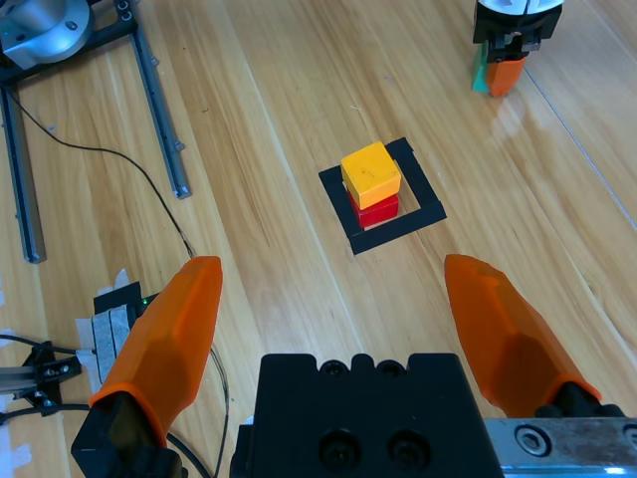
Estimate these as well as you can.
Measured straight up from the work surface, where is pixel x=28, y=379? Its height is 0.032 metres.
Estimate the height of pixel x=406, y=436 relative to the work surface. It's 0.313 metres up.
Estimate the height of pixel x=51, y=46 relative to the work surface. Its height is 0.047 metres.
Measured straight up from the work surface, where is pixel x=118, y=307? Its height is 0.017 metres.
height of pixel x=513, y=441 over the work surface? Its height is 0.306 metres.
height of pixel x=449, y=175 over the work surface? It's 0.000 metres up.
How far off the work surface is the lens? It's 0.390 metres up.
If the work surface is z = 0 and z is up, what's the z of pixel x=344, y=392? It's 0.310 metres up.
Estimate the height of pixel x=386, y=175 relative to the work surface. It's 0.081 metres up.
